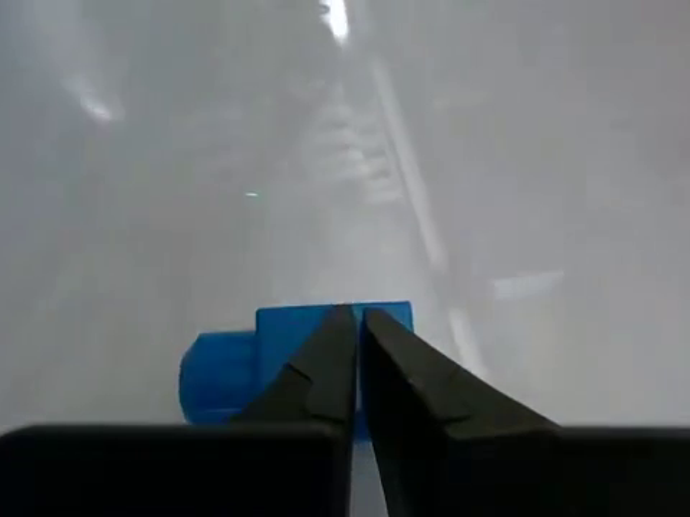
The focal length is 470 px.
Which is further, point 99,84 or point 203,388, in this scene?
point 99,84

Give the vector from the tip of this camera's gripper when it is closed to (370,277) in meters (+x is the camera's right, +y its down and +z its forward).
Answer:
(0.006, -0.012, 0.038)

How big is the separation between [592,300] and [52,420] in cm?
16.5

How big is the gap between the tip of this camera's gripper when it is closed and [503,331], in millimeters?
55

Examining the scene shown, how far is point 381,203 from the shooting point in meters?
0.158

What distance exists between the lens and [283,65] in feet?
0.592

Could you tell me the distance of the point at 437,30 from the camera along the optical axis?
188 mm

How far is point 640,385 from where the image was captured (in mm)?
136

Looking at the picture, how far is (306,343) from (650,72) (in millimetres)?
174

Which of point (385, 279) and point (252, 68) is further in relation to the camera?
point (252, 68)

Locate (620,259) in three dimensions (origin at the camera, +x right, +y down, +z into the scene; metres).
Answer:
(0.085, 0.000, 0.151)

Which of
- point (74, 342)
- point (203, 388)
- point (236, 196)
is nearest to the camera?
point (203, 388)

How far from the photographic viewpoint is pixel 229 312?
14.2cm

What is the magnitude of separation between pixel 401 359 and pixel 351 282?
0.069 meters

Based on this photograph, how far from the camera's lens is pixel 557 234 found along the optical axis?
15.4cm

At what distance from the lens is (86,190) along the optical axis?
158 millimetres

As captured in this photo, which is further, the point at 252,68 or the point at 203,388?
the point at 252,68

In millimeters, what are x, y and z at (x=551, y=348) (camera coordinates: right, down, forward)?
(60, 26, 140)

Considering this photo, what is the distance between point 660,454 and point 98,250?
0.156 meters

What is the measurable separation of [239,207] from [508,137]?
9.7cm

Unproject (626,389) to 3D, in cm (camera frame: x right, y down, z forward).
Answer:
(7.8, 3.7, 13.6)

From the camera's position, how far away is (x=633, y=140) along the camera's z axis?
168 mm

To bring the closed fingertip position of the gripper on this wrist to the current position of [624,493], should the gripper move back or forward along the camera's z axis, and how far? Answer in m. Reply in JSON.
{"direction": "back", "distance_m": 0.073}

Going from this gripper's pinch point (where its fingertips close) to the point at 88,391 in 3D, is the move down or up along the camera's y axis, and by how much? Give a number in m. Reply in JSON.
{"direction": "down", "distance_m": 0.021}

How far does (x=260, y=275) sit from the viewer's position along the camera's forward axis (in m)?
0.147

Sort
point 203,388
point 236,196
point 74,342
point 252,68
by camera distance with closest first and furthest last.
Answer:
point 203,388, point 74,342, point 236,196, point 252,68

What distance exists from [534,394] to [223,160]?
12.5cm
